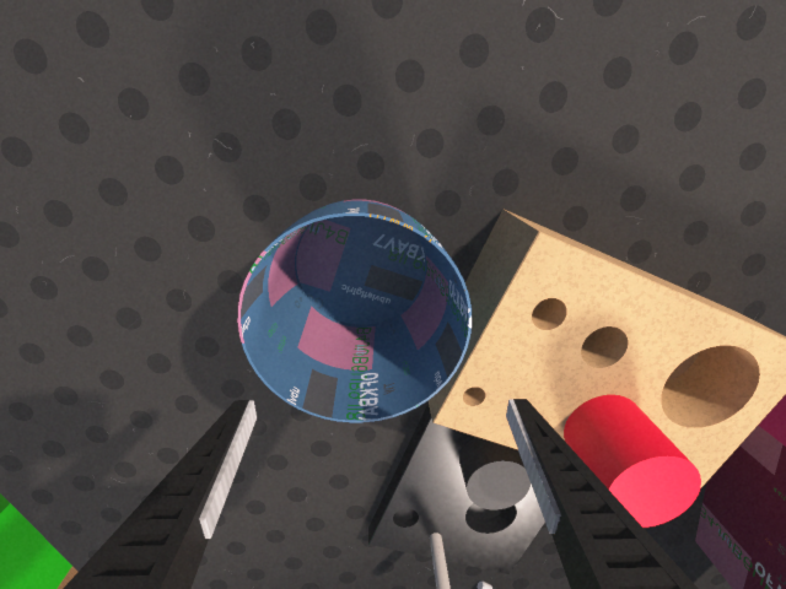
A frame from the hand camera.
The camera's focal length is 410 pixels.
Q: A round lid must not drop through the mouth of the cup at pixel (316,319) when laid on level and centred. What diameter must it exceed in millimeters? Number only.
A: 82
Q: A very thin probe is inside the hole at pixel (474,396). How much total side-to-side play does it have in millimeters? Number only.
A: 11
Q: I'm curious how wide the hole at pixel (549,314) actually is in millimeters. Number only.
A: 16
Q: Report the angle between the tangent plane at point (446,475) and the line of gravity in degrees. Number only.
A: 90
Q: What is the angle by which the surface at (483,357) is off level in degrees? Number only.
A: 0
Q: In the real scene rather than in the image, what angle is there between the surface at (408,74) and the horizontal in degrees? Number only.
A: 0
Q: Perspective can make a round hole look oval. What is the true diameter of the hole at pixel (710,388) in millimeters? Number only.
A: 49
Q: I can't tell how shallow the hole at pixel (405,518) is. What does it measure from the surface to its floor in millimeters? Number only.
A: 6
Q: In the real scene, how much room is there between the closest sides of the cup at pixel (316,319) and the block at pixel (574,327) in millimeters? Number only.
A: 17
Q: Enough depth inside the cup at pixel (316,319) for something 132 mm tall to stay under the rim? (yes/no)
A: No
